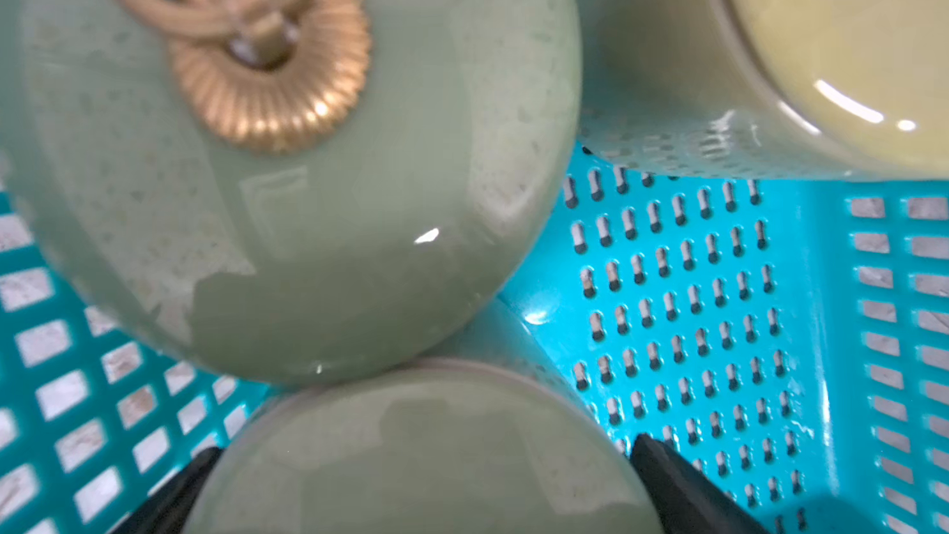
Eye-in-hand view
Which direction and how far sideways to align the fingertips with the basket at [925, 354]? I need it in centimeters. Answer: 14.8 cm to the right, approximately.
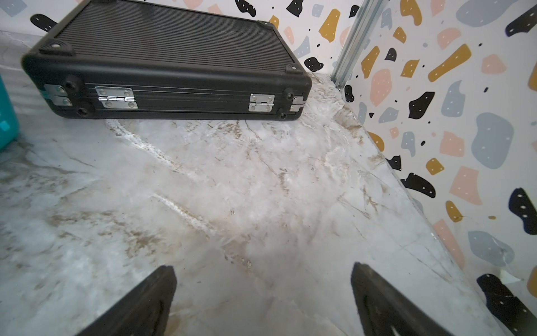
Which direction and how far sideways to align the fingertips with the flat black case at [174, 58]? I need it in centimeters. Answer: 10.5 cm to the left, approximately.
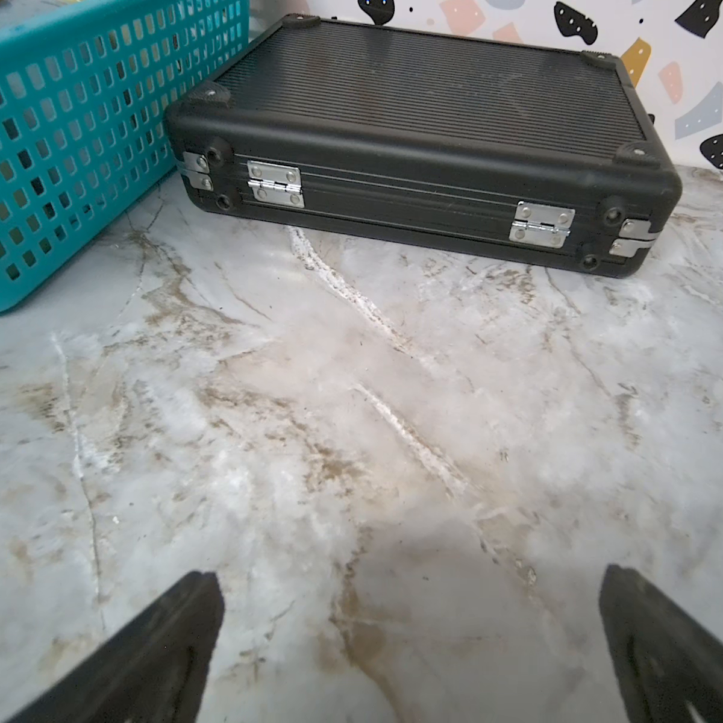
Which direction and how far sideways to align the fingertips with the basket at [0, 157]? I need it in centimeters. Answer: 18.3 cm to the left, approximately.
